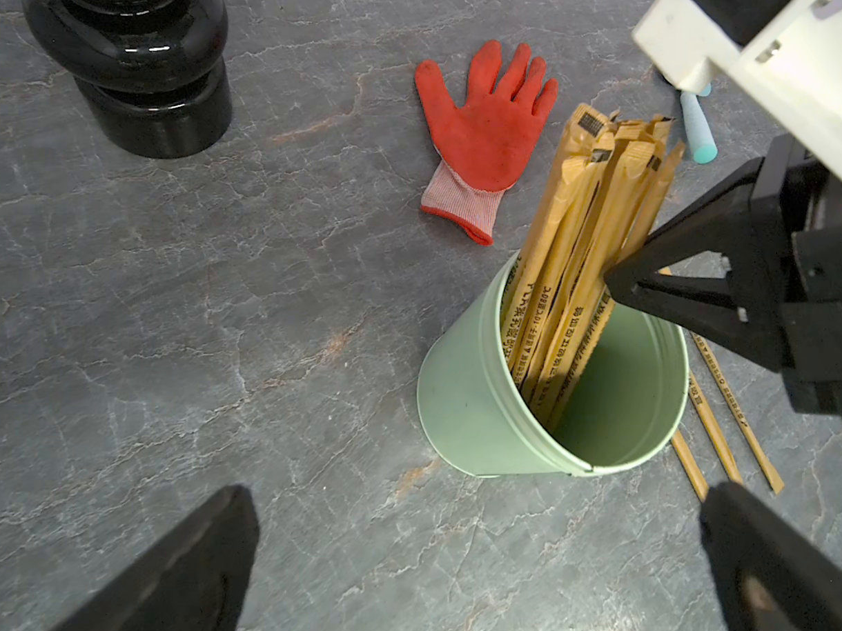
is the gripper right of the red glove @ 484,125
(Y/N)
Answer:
N.
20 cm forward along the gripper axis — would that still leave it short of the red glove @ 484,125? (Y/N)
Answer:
Y.
